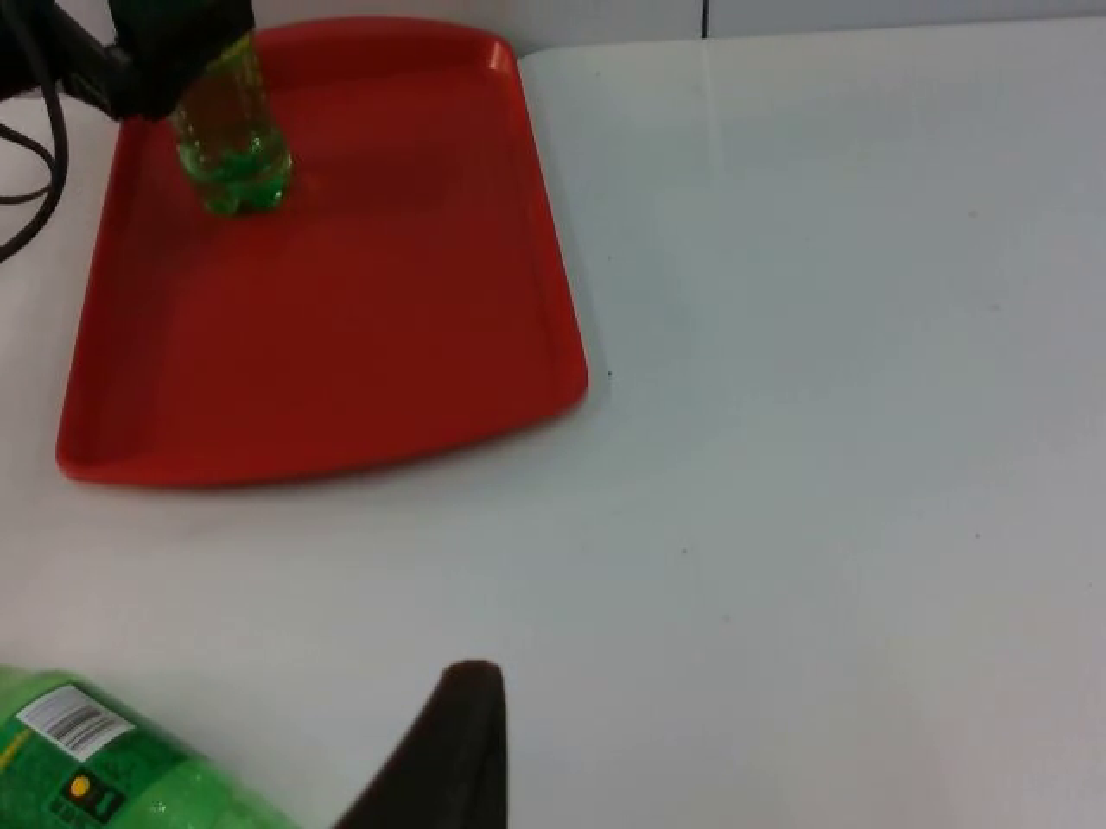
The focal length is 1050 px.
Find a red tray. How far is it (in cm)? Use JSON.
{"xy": [382, 320], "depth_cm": 56.1}
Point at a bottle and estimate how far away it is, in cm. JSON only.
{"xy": [235, 159], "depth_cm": 60.0}
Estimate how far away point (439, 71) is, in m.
0.706
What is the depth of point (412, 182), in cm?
63.7
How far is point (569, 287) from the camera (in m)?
0.567
